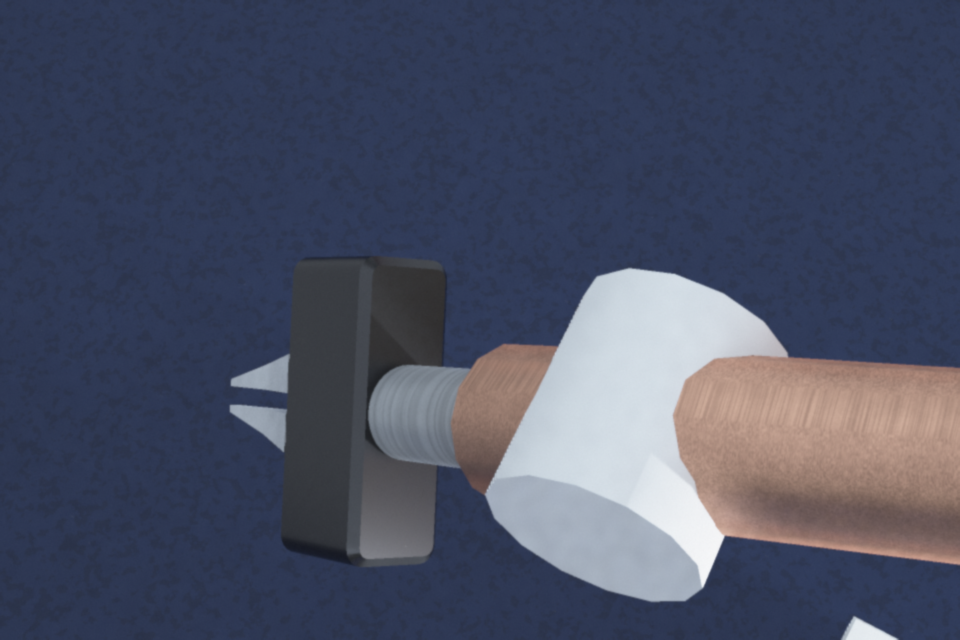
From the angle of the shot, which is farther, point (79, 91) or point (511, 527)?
point (79, 91)

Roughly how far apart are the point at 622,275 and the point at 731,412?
2.85 inches

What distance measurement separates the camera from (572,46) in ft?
7.50

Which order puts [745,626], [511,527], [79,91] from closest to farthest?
[511,527], [745,626], [79,91]

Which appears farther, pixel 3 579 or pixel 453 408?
pixel 3 579

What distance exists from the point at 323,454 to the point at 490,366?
0.12 m

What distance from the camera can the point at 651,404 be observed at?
575 mm

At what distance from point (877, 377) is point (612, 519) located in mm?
98

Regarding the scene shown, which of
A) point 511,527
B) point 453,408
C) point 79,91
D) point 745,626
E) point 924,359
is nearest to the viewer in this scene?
point 511,527

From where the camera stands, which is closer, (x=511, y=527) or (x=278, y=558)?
(x=511, y=527)

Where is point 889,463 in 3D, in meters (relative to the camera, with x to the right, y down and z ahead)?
(0.127, 0.045, 0.533)

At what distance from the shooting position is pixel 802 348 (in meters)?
2.07

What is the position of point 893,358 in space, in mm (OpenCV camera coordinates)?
(497, 46, 2061)

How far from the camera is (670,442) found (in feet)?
1.87

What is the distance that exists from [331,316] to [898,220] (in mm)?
1549

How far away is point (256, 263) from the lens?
2.12 metres

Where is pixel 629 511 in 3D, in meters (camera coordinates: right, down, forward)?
(0.049, 0.062, 0.559)

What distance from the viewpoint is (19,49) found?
2.28 m

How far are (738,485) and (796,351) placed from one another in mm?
1532

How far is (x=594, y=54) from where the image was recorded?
7.475 ft

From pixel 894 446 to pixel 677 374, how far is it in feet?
0.27

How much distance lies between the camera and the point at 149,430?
2.01 meters

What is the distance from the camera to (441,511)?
77.23 inches
